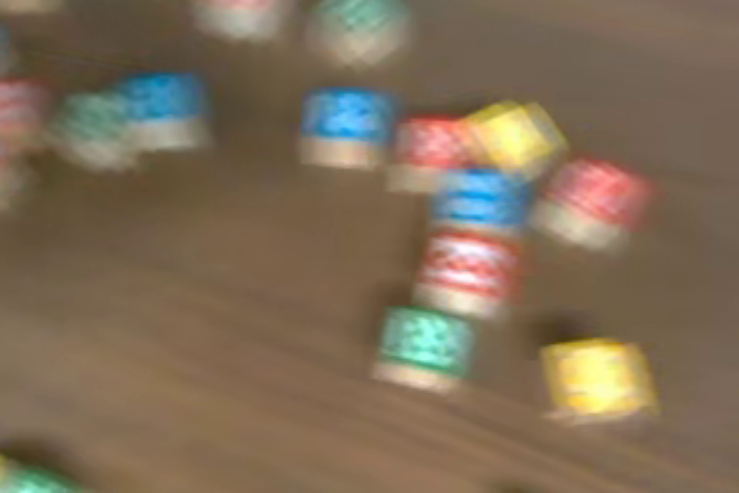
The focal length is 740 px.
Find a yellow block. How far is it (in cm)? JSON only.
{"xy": [598, 375], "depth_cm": 35.4}
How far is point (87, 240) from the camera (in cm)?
43.2
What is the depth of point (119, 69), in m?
0.473
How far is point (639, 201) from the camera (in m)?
0.417
